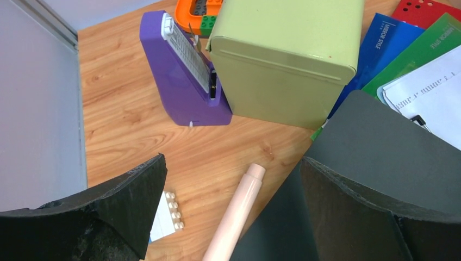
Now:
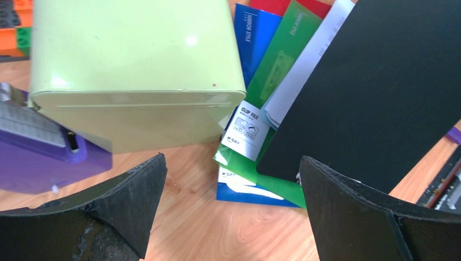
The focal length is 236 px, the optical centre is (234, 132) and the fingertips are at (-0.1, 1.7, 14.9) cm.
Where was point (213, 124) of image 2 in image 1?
[318, 105]
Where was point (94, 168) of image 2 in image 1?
[218, 119]
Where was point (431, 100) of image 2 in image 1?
out of view
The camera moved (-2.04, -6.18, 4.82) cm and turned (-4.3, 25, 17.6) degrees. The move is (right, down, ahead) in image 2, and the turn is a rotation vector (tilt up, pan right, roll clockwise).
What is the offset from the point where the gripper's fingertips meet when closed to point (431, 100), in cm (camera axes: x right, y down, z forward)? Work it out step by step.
Match in image 1: out of view, so can't triangulate
Depth ≈ 22.7 cm
Right of the camera ≈ 19.3 cm
Down from the camera ≈ -3.2 cm
From the fingertips = (right, down, depth) − fingertips = (19.3, -3.2, 22.7) − (-0.1, 1.7, 14.9) = (19.4, -4.9, 7.8) cm
Between the fingers? no
